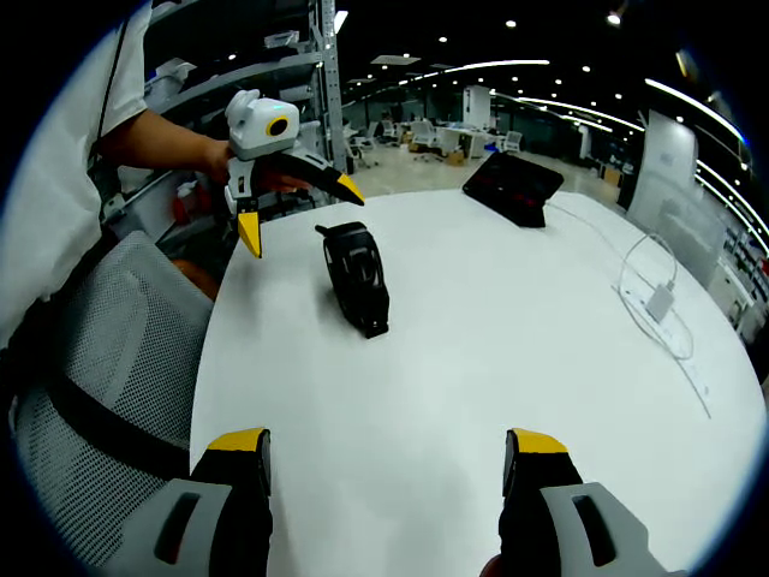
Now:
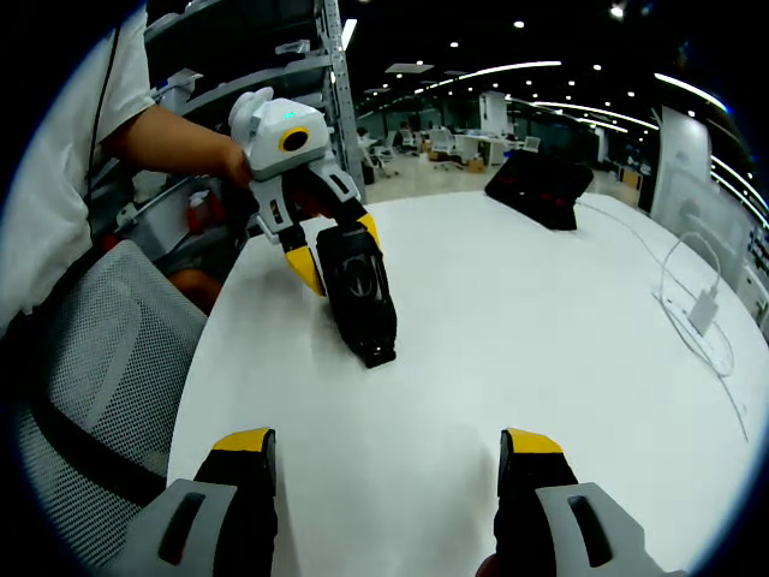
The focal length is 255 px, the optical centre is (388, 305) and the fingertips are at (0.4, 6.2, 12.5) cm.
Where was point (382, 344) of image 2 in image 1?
[378, 319]
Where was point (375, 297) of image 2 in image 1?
[373, 282]
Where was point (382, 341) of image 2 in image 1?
[378, 317]
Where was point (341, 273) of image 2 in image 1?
[349, 263]
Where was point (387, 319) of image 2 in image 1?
[382, 300]
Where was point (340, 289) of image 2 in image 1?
[346, 275]
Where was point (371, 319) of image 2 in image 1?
[370, 299]
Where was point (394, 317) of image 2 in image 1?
[387, 298]
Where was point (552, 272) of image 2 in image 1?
[519, 265]
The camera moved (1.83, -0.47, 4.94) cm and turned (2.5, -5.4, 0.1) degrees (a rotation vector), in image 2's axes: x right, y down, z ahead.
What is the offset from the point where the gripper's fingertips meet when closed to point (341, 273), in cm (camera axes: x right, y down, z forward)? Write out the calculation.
In image 1: (349, 263)
Lens distortion: small
Corrected for the turn = (349, 263) rotated by (-2.5, 5.4, -0.1) degrees = (373, 275)
Disparity in x = 373 - 341 = 32 px
Pixels from centre = 373 - 388 = -15 px
Depth = (focal length · move right - pixels from centre · move ahead) / disparity = (255 · 1.83 - (-15) · 4.94) / 32 = (466.65 - (-74.1)) / 32 = 540.75 / 32 = 16.9 cm
Right of the camera = (x - centre x) · depth / focal length = (341 - 388) · 16.9 / 255 = -3.1 cm
Down from the camera = (y - centre y) · depth / focal length = (273 - 305) · 16.9 / 255 = -2.1 cm
From the fingertips = (right, down, depth) - fingertips = (-3.1, -2.1, 16.9) - (0.4, 6.2, 12.5) = (-3.5, -8.3, 4.4) cm
Between the fingers? no
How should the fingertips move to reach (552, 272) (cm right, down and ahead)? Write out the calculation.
In image 1: (519, 265)
Lens distortion: too large to triangulate
Estimated depth ≈ 25.7 cm
Right of the camera ≈ 19.6 cm
Down from the camera ≈ -4.0 cm
From the fingertips = (right, down, depth) - fingertips = (19.6, -4.0, 25.7) - (0.4, 6.2, 12.5) = (19.2, -10.2, 13.2) cm
Between the fingers? no
